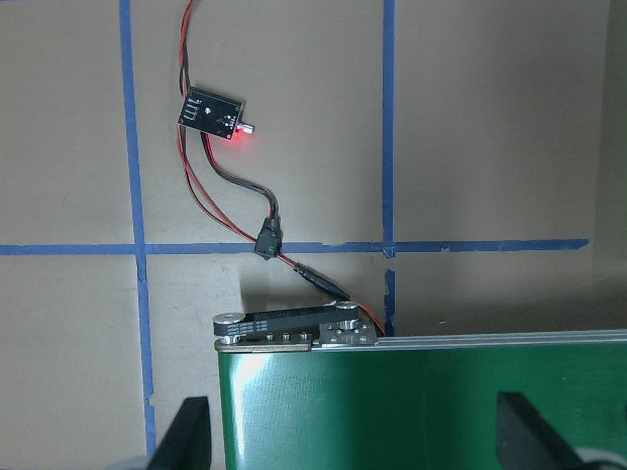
How far is the spot at pixel (564,37) from where the picture was taken in centimeters? Reply in plain English.
Looking through the camera, the spot at pixel (564,37) is about 41.5 centimeters away.
Find the distance between the spot at pixel (160,49) and the camera. (Unit: centimeters) Reply in plain English.
The camera's distance to the spot at pixel (160,49) comes out to 43.0 centimeters.
Find the depth of the spot at pixel (319,295). (Unit: centimeters) Reply in plain English.
The estimated depth of the spot at pixel (319,295) from the camera is 45.1 centimeters.
What distance separates the spot at pixel (203,235) from the camera in centimeters? Reply in plain English.
By my estimate, the spot at pixel (203,235) is 45.0 centimeters from the camera.
Compute the depth of the spot at pixel (102,42) in camera coordinates. (Unit: centimeters) Reply in plain English.
The spot at pixel (102,42) lies at roughly 43.1 centimeters from the camera.
What's the depth of the spot at pixel (141,432) in this frame in centimeters? Reply in plain English.
In camera coordinates, the spot at pixel (141,432) has a depth of 47.8 centimeters.
What's the distance between the spot at pixel (141,432) and the spot at pixel (319,295) in centimeters? Reply in plain English.
The spot at pixel (319,295) lies at a distance from the spot at pixel (141,432) of about 23.3 centimeters.
